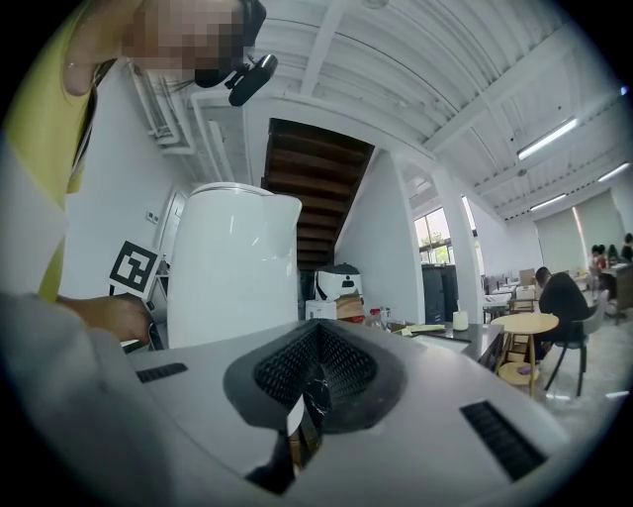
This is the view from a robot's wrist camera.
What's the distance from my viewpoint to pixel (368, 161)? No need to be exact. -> 172 centimetres
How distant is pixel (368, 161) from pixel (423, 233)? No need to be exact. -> 727 centimetres
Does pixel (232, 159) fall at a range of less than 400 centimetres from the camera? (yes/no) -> Yes
